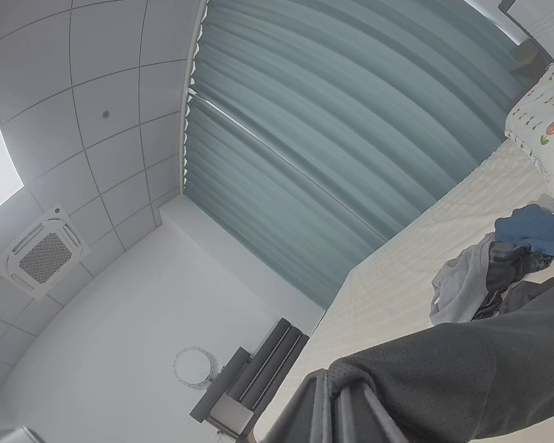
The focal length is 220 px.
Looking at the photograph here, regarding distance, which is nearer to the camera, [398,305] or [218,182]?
[398,305]

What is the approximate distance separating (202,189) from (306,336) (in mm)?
2473

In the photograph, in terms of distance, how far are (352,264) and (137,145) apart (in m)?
2.669

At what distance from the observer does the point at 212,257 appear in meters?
3.055

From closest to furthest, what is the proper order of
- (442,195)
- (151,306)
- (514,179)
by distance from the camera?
1. (514,179)
2. (442,195)
3. (151,306)

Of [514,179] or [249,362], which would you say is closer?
[514,179]

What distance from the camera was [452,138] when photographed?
110.0 centimetres

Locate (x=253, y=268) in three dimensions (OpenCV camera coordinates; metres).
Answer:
(-0.348, 0.653, 3.115)

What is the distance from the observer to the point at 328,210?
203.0 centimetres

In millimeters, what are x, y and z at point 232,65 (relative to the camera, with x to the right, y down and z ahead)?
(-446, -1388, 1828)

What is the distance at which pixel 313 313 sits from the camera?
115.82 inches

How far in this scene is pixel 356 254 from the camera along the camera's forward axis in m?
2.088

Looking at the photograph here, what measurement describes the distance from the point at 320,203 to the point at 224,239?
1.738m

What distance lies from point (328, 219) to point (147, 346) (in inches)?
109.98

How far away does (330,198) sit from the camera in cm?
194.4

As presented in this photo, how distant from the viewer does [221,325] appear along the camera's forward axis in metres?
2.895

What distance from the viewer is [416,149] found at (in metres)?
1.290

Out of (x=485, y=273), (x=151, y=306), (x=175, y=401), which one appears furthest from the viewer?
(x=151, y=306)

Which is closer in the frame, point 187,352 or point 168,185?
point 187,352

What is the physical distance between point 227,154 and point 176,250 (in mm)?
1784

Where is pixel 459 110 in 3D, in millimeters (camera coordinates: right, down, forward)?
(1050, -733, 1001)

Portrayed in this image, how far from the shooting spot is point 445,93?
1.010m

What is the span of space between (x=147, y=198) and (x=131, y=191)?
1.095ft
